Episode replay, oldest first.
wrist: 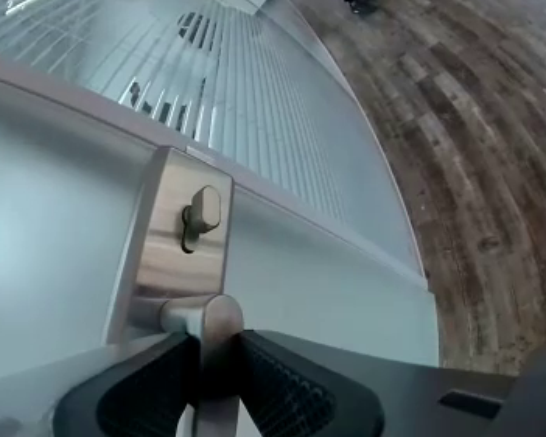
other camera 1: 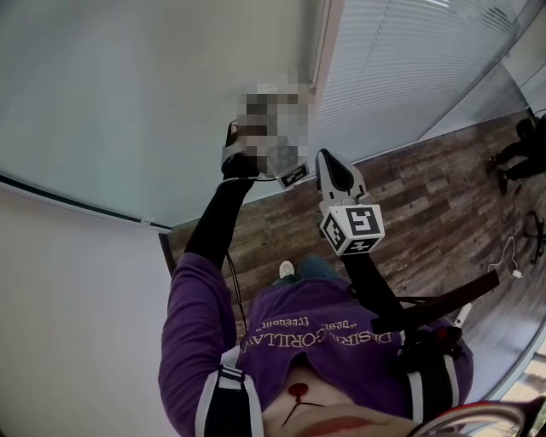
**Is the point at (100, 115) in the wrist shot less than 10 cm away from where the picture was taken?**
No

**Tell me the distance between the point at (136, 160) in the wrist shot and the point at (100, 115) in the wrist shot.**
5.6 cm

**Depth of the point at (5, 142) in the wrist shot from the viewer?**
11.5 cm

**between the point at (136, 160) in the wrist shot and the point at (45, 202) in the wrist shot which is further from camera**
The point at (136, 160) in the wrist shot

